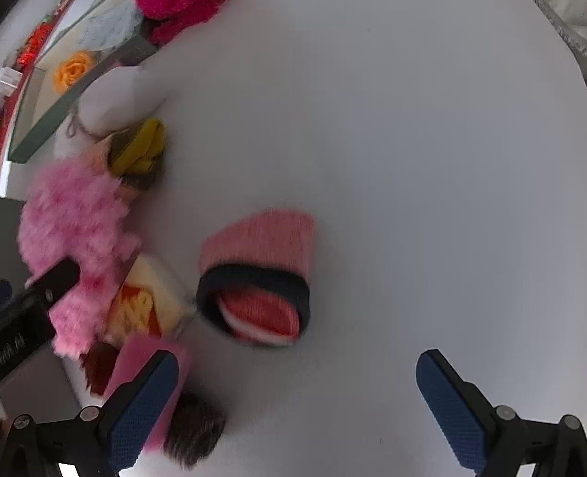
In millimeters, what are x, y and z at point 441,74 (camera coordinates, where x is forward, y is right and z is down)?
(165, 108, -126)

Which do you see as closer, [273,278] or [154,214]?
[273,278]

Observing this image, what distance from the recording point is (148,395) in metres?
0.07

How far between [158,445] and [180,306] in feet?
0.30

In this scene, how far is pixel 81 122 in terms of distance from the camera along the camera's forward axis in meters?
0.17

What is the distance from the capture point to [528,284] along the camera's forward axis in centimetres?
13.7

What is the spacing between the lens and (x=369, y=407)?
0.15 metres

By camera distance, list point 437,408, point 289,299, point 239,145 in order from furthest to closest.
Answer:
point 239,145 → point 289,299 → point 437,408

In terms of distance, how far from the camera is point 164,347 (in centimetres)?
14.8

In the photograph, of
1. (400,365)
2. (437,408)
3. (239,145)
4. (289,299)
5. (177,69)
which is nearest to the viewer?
(437,408)

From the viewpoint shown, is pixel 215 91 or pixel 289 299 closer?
pixel 289 299

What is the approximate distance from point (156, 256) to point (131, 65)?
21.2 centimetres

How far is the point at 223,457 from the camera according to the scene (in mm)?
168

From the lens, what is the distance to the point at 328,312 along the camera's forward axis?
16.5cm

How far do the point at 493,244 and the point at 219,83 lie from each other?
0.763 feet

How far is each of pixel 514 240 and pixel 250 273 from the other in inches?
6.44

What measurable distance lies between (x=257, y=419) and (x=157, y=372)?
0.11 metres

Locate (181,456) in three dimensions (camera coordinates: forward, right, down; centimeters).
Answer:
(12.3, -6.8, 12.8)

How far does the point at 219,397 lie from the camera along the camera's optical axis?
17.4cm

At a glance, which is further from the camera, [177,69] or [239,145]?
[177,69]

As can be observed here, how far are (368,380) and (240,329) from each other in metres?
0.09

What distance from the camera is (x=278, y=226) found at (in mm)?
151

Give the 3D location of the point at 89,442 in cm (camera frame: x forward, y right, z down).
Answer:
(4.4, -5.3, 5.0)
